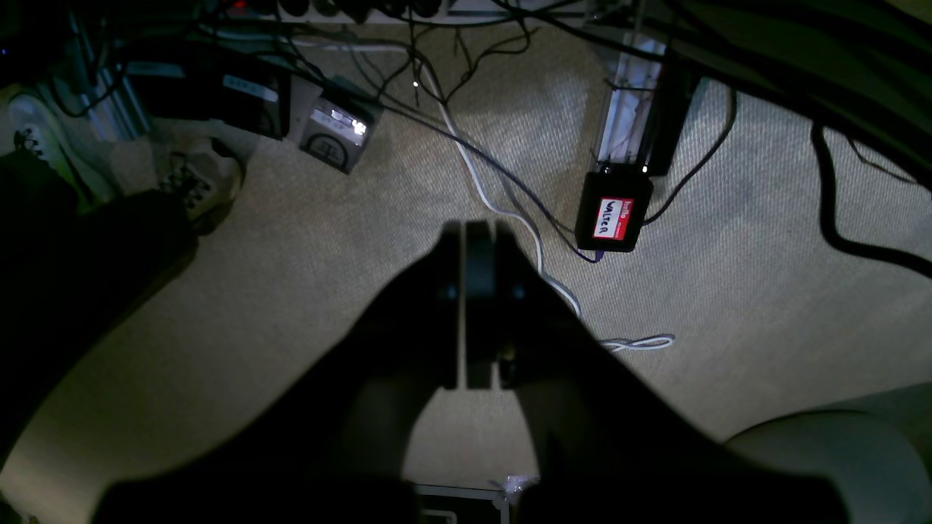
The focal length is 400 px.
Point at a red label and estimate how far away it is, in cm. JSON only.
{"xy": [611, 219], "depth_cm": 66.4}
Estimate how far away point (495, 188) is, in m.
0.72
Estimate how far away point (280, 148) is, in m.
0.72
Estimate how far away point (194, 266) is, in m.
0.90
